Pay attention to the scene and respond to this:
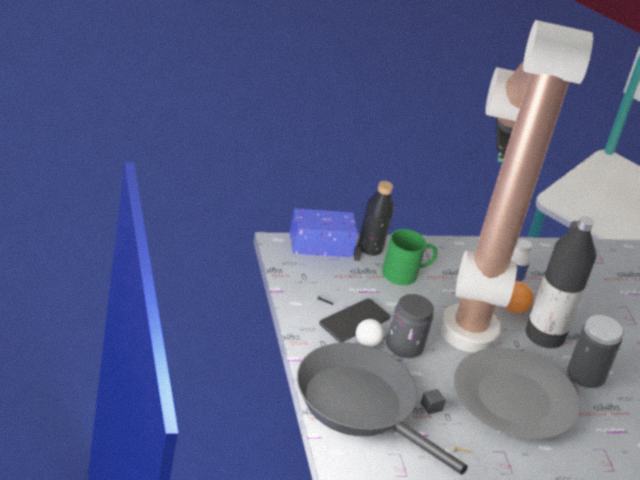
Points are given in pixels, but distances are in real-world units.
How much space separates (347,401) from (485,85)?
110.91 inches

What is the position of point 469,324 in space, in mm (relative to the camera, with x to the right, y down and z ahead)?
(309, 175, 3030)

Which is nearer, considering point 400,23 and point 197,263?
point 197,263

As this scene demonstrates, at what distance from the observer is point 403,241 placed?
3200 millimetres

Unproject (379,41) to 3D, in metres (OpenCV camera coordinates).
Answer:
(0.227, -0.758, 5.587)

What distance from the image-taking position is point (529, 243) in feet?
10.513

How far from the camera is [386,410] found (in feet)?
9.369

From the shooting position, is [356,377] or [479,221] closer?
[356,377]

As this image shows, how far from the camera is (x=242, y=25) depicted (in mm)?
5498

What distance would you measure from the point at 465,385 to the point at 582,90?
2854 mm

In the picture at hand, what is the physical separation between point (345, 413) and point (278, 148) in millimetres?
2175

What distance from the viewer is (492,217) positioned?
113.38 inches

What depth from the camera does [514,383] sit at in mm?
2985

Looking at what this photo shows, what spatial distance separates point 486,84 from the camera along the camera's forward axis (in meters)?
5.475

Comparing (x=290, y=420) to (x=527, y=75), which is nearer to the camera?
(x=527, y=75)

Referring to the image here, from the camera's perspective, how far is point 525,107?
8.961 ft

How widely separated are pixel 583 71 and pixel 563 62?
4.0 centimetres
